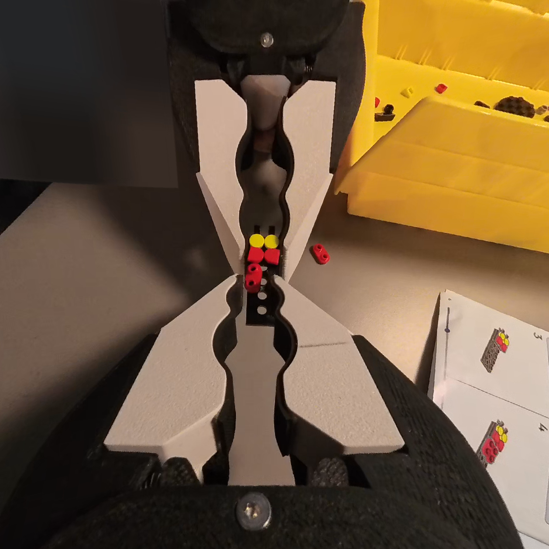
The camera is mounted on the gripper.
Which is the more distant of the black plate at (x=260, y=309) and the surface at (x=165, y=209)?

The surface at (x=165, y=209).

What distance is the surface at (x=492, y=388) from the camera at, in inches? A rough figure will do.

Approximately 8in.

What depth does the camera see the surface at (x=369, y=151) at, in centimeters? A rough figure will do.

Approximately 17cm.

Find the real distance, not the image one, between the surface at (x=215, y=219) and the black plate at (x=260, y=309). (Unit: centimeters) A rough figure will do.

Approximately 5cm.

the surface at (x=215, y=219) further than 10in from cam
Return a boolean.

False

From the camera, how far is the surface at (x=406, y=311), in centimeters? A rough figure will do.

Approximately 22cm.

